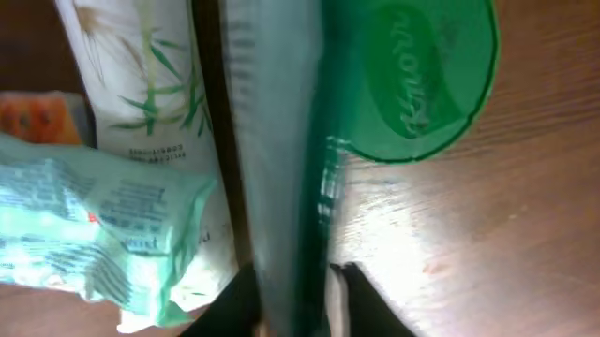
(1) What two moves in the plane at right angles to the fingers would put the TCP in line with the mint-green packet at column 100, row 211?
a: left 73 mm, then up 10 mm
b: right 73 mm, then up 10 mm
Solution: a
(2) How far does the arm still need to advance before the fingertips are even with the mint-green packet at column 100, row 211?
a: 48 mm
b: 23 mm
Solution: b
